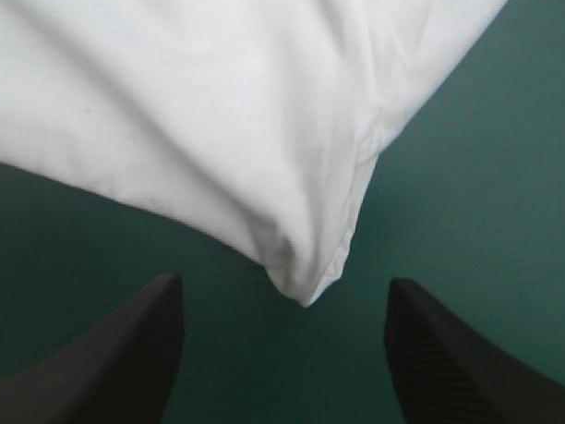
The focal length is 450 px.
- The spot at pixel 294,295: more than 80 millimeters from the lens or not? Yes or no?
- yes
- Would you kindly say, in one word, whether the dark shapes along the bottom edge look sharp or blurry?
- Blurry
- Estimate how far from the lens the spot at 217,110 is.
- 188 millimeters
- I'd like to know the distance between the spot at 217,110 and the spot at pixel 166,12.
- 44 millimeters
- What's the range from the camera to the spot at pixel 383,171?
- 193 millimeters
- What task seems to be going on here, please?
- Handling a piece of fabric
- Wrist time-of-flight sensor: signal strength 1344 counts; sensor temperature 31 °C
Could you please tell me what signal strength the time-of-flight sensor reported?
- 1344 counts
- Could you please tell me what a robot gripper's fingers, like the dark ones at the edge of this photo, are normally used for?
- They are normally used for grasping and holding objects.
